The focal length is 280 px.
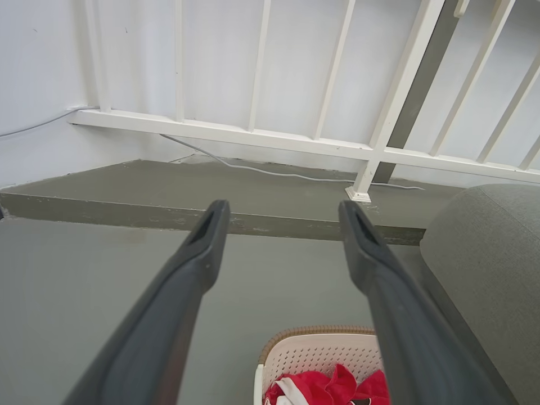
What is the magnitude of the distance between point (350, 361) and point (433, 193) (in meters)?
0.83

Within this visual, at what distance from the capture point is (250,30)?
32.97 inches

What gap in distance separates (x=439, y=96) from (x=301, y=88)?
50.0cm

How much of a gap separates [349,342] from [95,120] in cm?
77.9

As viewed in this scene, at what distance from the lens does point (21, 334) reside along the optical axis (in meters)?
0.49

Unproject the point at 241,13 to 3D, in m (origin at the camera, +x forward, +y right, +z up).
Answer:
(0.809, -0.086, 0.573)

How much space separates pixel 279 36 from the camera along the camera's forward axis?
0.85 meters

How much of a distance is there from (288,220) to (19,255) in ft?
2.14

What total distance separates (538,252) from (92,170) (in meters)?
1.06

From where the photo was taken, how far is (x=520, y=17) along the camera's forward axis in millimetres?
775

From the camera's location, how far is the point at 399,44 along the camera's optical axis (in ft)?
2.91

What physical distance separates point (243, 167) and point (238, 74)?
31.1 cm

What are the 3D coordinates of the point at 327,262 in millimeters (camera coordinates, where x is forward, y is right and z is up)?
(763, 157, -166)

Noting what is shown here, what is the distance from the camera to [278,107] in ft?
3.22

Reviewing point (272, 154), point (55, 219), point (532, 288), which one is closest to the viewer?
point (532, 288)

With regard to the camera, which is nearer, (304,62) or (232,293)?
(232,293)

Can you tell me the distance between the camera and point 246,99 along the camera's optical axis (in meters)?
0.95

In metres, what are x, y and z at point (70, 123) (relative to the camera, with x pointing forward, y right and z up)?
(0.707, -0.523, 0.207)

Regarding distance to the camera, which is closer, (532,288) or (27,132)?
(532,288)

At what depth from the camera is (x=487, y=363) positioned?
1.584ft

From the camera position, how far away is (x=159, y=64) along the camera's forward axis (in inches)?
31.51

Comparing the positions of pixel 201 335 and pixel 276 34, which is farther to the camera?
pixel 276 34

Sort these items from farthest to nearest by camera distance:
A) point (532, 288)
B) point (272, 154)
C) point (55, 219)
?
point (272, 154), point (55, 219), point (532, 288)
